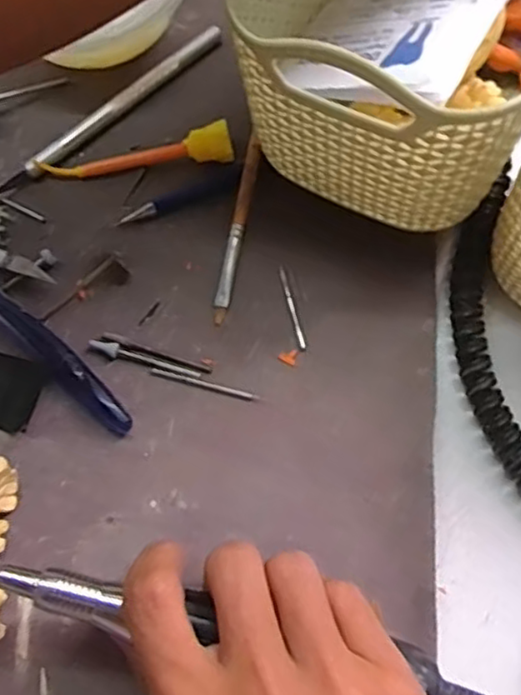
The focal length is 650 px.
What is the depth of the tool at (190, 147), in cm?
30.0
